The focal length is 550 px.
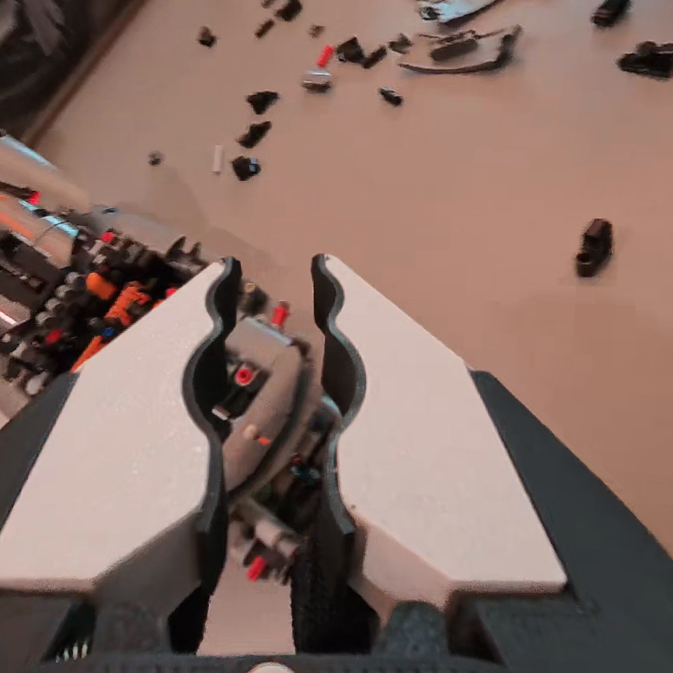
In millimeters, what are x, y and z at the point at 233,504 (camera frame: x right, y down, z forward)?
(-36, 57, 186)

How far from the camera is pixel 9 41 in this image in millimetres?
462

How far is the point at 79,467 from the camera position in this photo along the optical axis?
7.4 centimetres

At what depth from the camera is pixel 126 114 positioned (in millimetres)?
427

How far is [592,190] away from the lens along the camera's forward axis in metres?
0.230

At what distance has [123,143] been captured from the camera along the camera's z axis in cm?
40.8

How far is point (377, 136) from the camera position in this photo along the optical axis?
29.5 centimetres

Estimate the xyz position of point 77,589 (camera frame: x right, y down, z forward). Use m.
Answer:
(-0.030, 0.029, 0.060)

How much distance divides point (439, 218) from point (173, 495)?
0.683 feet

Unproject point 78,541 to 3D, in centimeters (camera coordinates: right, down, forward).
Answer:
(-3.2, 2.5, 6.4)

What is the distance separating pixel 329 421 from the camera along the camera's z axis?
0.210 m

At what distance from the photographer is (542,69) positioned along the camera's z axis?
10.59 inches

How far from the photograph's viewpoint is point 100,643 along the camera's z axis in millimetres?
55
